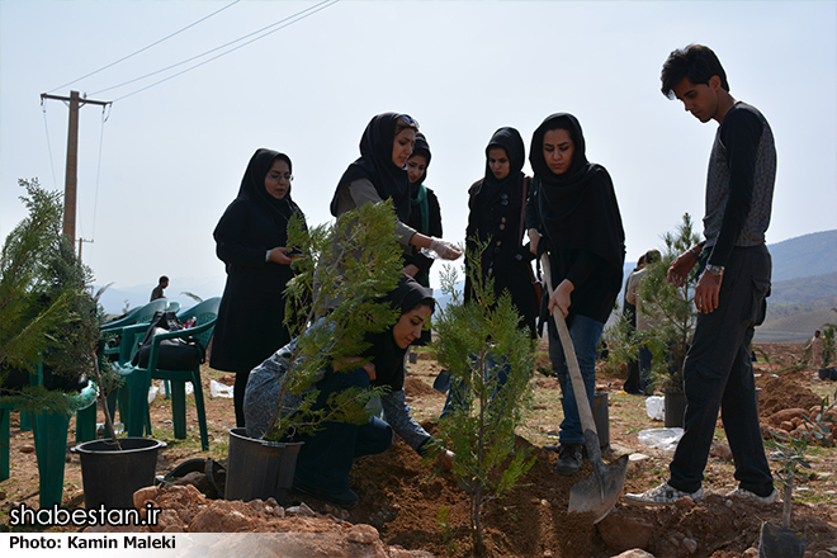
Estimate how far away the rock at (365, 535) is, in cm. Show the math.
Endpoints: (347, 534), (379, 534)
True span ~ 10.3 cm
Span in pixels = 379 - 347 = 32 px
Focal length ~ 600 px
Distance from the camera = focal length * true span / span in pixels = 600 * 10.3 / 32 = 193.1 cm
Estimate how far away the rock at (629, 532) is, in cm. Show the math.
Endpoints: (596, 526), (654, 526)
True span ~ 24.8 cm
Span in pixels = 654 - 596 = 58 px
Distance from the camera = focal length * true span / span in pixels = 600 * 24.8 / 58 = 256.6 cm
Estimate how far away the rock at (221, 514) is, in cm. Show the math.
Endpoints: (193, 517), (263, 517)
True span ~ 22.4 cm
Span in pixels = 263 - 193 = 70 px
Distance from the camera = focal length * true span / span in pixels = 600 * 22.4 / 70 = 192.0 cm
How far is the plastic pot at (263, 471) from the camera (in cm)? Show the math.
Endpoints: (227, 463), (295, 469)
True span ~ 26.6 cm
Span in pixels = sqrt((295 - 227)**2 + (469 - 463)**2) = 68 px
Distance from the camera = focal length * true span / span in pixels = 600 * 26.6 / 68 = 234.7 cm
